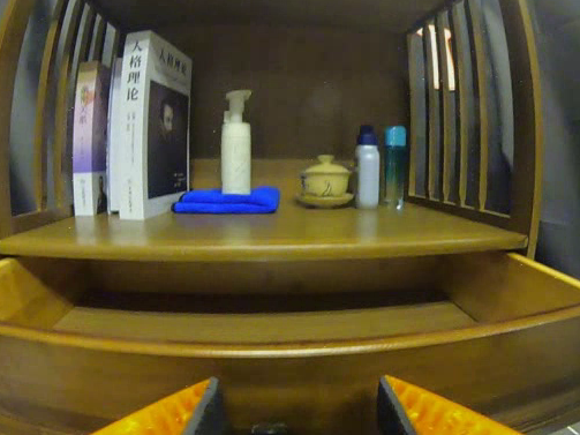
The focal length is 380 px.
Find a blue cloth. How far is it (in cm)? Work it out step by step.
Location: (202, 201)
Edges: (179, 199), (279, 199)
Size in the image = 279 − 179 = 100 px
Physical size ≈ 13.9 cm
Depth = focal length × physical size ÷ size in the image = 380 × 13.9 ÷ 100 = 52.8 cm
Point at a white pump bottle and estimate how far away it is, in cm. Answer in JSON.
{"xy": [233, 129], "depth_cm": 53.7}
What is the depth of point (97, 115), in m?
0.445
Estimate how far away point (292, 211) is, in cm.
51.9
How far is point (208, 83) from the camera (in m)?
0.623
